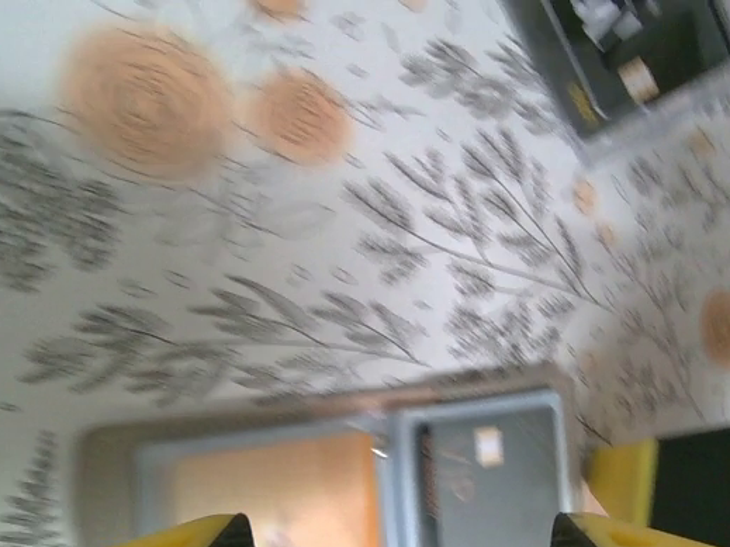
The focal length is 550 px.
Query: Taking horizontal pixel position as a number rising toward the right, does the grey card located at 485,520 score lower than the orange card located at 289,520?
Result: No
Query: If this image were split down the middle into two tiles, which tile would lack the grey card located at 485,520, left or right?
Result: Left
